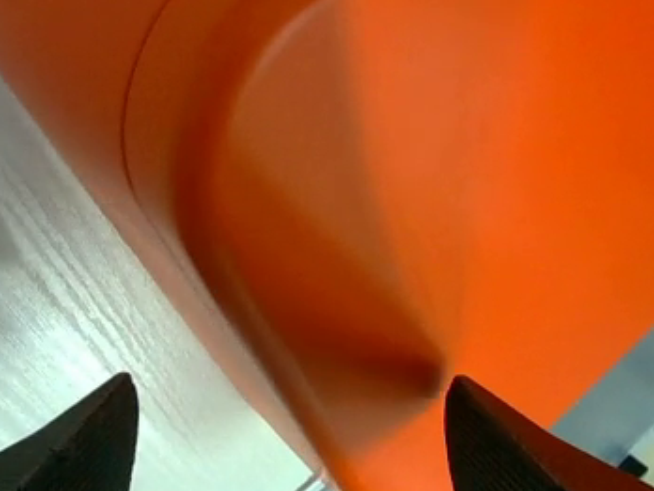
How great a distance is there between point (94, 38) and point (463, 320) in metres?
0.08

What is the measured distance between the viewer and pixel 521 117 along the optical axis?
116mm

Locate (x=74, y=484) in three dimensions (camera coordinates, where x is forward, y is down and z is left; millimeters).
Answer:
(101, 34, 36)

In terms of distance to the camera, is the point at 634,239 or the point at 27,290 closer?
the point at 27,290

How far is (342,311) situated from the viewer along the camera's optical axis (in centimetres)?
11.2

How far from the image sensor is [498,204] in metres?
0.13

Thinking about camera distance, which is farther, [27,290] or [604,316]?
[604,316]

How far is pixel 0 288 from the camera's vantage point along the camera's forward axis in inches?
5.75

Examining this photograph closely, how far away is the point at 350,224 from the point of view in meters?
0.10

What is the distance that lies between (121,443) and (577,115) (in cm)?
9.7

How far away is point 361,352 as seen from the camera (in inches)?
4.78

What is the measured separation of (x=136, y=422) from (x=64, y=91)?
0.235 ft

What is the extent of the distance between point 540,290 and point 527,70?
6.0cm

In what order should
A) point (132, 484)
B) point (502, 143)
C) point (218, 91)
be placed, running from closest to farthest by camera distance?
point (218, 91), point (502, 143), point (132, 484)

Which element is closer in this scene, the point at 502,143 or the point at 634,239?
the point at 502,143

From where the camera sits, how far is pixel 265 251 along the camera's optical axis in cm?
9.3

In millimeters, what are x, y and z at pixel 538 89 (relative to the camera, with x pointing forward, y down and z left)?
(115, -24, -32)

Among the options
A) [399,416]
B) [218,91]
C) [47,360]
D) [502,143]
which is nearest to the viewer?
[218,91]

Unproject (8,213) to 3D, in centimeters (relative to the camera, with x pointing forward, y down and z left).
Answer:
(13.8, -0.6, 6.0)

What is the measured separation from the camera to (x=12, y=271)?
5.75 inches

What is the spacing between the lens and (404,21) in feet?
0.29
